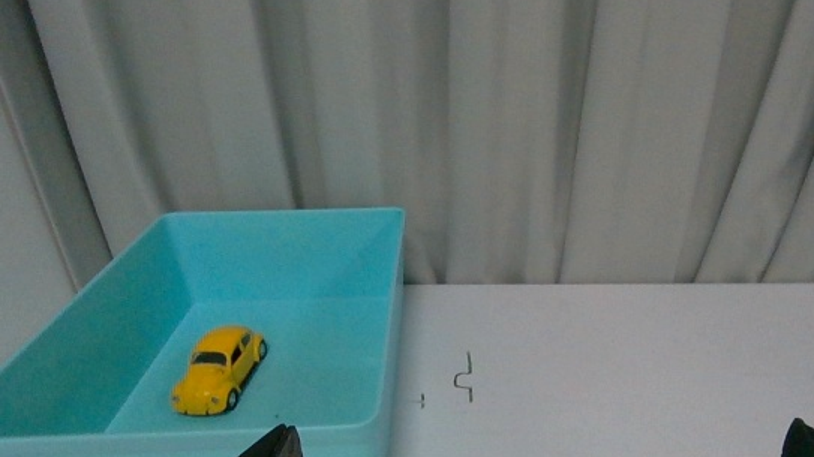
Question: Which half of the picture would contain the toy, right or left, after a flip that keeps the left and right edges where they are?
Answer: Left

Question: Drag the toy horizontally toward the nearest side edge of the frame. Which of its sides is at the front, left or right?
Answer: Left

